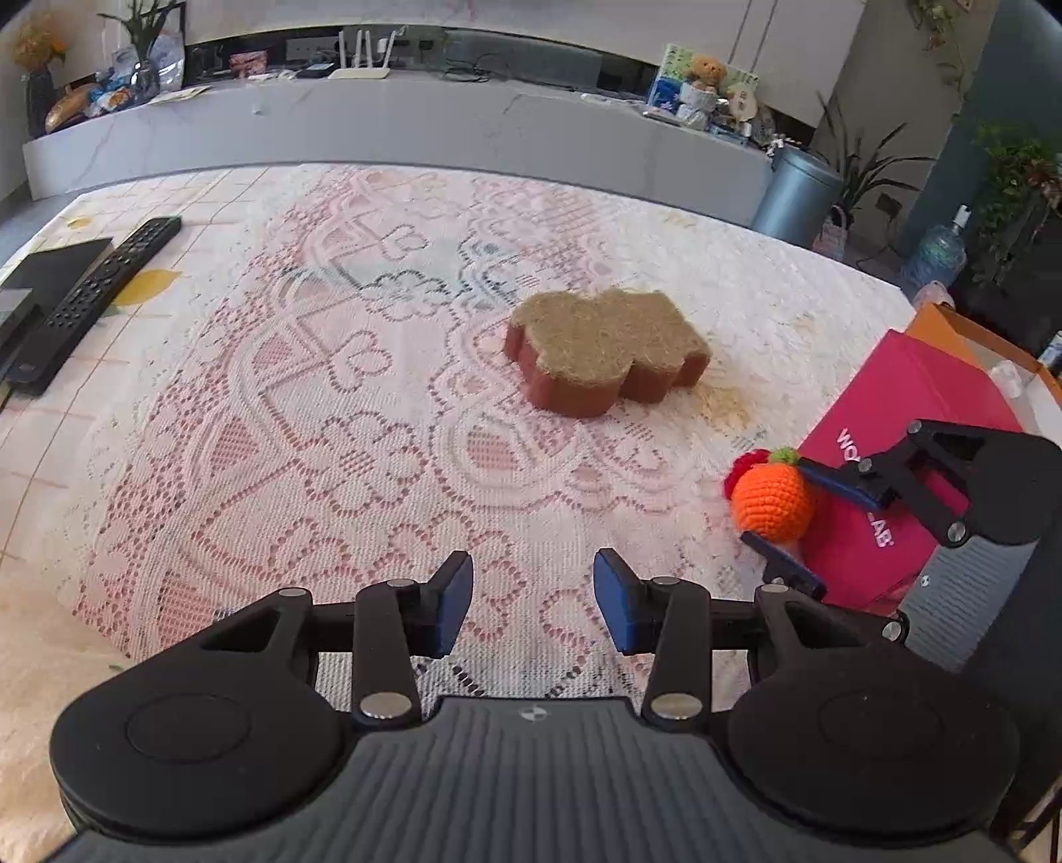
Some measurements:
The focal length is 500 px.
Which side of the image is free of the black remote, left or right?
right
Splitting the image with a vertical line between the brown cloud-shaped sponge and the black remote, is the brown cloud-shaped sponge in the left or right part?
right
Reading the objects left to right like words in a sentence, does the brown cloud-shaped sponge come after or before the orange strawberry toy?
before
Rotating the picture 90 degrees counterclockwise, which would sit farther right, the brown cloud-shaped sponge or the orange strawberry toy?
the orange strawberry toy
